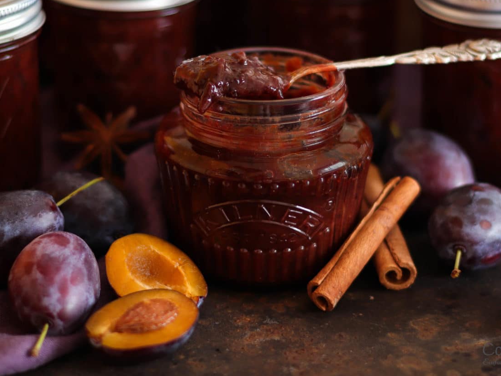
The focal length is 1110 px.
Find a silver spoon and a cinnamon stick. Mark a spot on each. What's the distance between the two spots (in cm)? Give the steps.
Silver spoon: pixel (416, 57), depth ≈ 46.2 cm
Cinnamon stick: pixel (362, 242), depth ≈ 45.2 cm
Difference in the image plane ≈ 8.0 cm
Depth difference = 46.2 - 45.2 = 1.0 cm
Distance = √(difference in the image plane² + depth difference²) = √(8.0² + 1.0²) = 8.1 cm
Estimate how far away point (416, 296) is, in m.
0.45
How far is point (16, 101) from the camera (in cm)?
47.8
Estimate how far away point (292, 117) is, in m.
0.43
